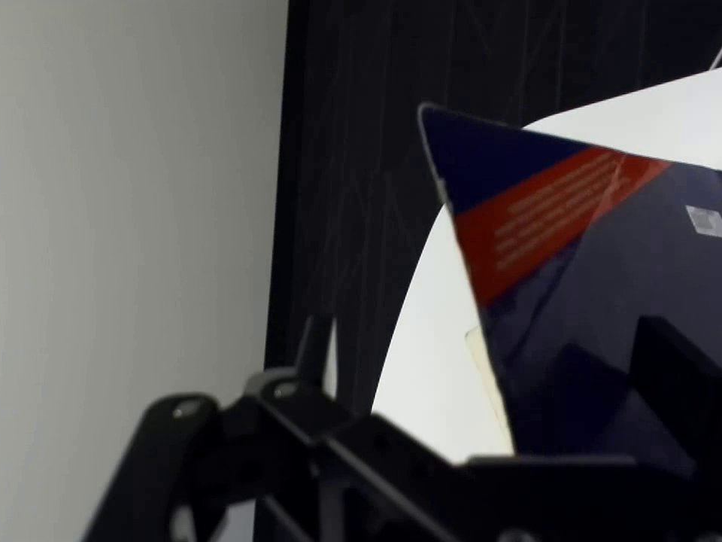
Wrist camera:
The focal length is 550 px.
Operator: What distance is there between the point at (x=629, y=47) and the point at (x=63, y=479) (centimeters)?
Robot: About 205.7 centimeters.
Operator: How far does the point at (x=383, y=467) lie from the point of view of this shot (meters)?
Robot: Around 0.085 meters.
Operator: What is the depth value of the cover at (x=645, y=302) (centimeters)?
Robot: 18.3 centimeters, roughly.
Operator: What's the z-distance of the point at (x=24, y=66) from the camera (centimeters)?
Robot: It's roughly 176.9 centimeters from the lens.
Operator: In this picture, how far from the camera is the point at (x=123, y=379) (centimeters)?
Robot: Its depth is about 197.3 centimeters.
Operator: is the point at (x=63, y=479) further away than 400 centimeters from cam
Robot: Nope.
